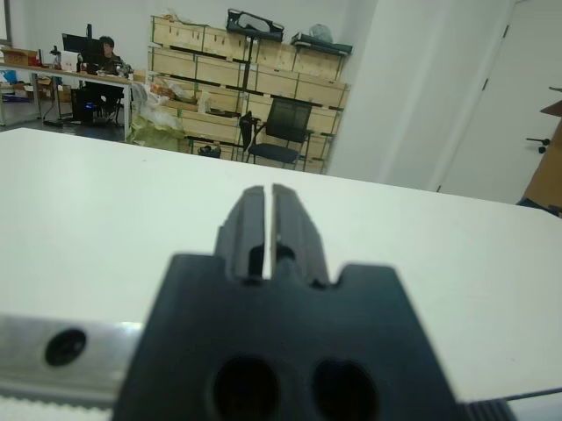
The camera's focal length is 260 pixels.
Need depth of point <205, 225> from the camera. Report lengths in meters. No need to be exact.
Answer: It's roughly 0.31 meters from the lens.
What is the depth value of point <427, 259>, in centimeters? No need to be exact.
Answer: I'd say 33 centimeters.
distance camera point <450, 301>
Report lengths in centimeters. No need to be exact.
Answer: Depth: 26 centimeters.
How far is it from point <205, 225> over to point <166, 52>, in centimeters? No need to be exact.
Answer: Approximately 301 centimeters.
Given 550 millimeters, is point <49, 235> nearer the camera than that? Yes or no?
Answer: yes
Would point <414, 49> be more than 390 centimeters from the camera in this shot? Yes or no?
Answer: no
